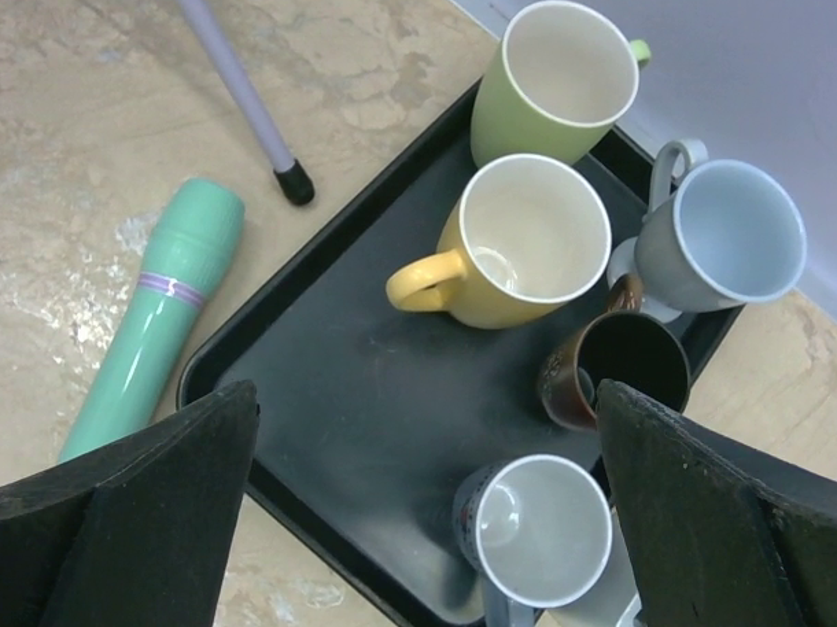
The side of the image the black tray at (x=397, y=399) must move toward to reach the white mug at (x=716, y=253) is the right.
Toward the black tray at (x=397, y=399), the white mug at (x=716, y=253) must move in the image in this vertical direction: down.
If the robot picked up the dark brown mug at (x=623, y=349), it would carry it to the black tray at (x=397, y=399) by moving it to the left in the frame.
